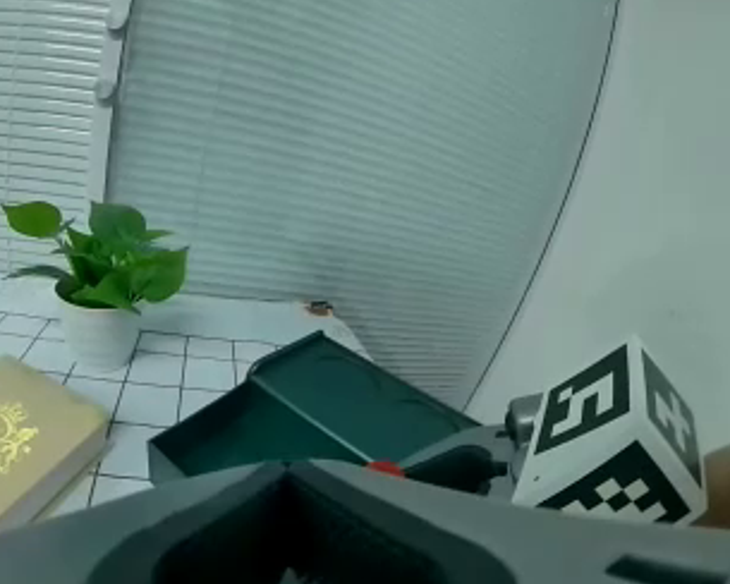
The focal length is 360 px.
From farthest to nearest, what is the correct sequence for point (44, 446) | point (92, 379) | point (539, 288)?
point (539, 288), point (92, 379), point (44, 446)

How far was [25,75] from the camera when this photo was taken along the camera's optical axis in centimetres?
35.1

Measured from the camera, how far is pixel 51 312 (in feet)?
1.323

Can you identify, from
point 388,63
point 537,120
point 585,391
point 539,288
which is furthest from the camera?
point 539,288

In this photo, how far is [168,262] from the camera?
1.210ft

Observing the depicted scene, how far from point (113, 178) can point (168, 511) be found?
24.16 inches

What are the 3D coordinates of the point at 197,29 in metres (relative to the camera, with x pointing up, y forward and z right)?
(0.422, 0.454, -0.244)

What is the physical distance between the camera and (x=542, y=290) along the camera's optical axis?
3.396ft

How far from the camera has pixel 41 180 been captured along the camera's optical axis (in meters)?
0.430

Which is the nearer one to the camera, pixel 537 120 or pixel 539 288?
pixel 537 120

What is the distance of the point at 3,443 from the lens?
7.06 inches

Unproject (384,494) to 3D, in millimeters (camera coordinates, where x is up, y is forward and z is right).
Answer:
(-52, 87, 7)

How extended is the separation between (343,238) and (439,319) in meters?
0.377

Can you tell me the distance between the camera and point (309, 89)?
0.577 m

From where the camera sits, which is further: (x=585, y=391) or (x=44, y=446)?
(x=44, y=446)

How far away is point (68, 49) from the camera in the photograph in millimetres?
369

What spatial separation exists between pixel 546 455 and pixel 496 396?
1058 mm

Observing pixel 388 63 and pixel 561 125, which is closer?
pixel 388 63

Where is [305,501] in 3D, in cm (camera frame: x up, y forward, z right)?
(-5.9, 9.2, -1.5)

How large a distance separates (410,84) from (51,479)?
2.580ft

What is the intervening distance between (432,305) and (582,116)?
0.656 meters

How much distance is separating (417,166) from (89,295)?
646 millimetres

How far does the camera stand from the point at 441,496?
0.085m
